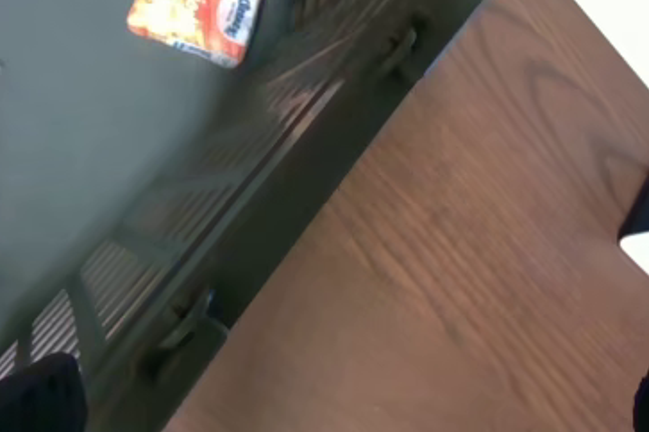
Input: To bring the orange snack packet located at (195, 9) to the middle of the view, should the image content be dragged left or right? Return JSON.
Output: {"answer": "right"}
Input: Suppose the image is cut in two down the middle and only the right piece is saved. Is the part of the basket located at (56, 184) in the saved piece? Return JSON.
Output: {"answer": "no"}
